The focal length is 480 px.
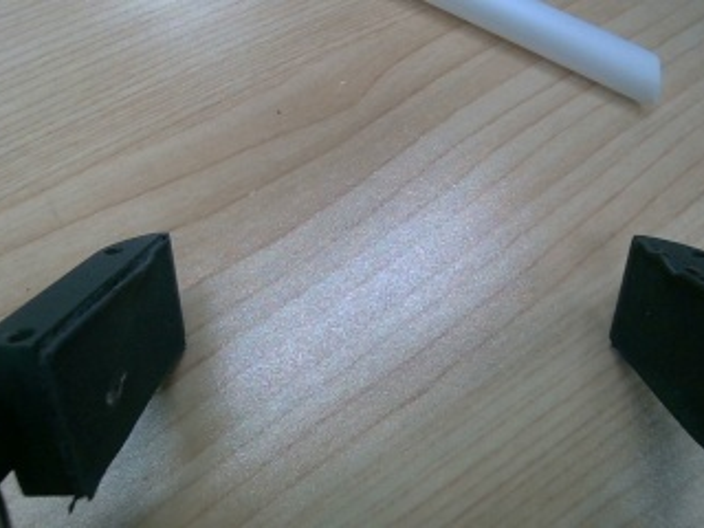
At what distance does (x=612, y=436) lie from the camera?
3.57 inches

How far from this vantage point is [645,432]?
9.1 centimetres

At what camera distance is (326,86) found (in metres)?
0.126

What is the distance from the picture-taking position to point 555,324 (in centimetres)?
10.0

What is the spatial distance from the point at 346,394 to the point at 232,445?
0.078 ft

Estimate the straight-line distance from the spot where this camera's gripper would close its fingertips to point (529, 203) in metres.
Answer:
0.033

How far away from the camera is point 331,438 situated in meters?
0.092

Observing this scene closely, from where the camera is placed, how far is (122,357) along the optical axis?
0.072 m

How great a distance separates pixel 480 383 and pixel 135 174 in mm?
93

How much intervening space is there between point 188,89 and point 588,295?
4.37 inches

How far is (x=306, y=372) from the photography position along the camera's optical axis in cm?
9.7

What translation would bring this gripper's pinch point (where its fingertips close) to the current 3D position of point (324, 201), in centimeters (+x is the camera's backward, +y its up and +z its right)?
(-0.1, 1.7, -2.0)

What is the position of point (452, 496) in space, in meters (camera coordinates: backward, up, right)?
(-0.087, -0.043, 0.019)

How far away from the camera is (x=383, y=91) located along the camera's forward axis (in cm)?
12.5

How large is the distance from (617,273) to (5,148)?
14.8 centimetres

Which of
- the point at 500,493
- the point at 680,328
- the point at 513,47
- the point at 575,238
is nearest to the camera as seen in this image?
the point at 680,328

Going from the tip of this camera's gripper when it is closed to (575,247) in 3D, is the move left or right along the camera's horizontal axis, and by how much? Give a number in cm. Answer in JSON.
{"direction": "right", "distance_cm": 3.7}

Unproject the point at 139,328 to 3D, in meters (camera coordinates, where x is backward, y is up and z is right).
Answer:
(-0.076, -0.010, -0.033)

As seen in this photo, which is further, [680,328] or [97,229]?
[97,229]

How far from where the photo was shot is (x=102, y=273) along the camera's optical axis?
7.3 cm

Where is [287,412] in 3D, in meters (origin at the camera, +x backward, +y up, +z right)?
(-0.094, -0.029, -0.013)

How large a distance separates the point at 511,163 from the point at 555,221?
0.018 m

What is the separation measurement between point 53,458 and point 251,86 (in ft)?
0.318

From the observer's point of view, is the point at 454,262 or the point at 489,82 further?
the point at 489,82

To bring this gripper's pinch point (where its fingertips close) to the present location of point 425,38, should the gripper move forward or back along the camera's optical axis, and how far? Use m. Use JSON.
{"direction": "forward", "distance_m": 0.022}

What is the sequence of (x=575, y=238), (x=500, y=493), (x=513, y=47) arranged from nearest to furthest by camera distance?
(x=500, y=493) < (x=575, y=238) < (x=513, y=47)

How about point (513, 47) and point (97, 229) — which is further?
point (513, 47)
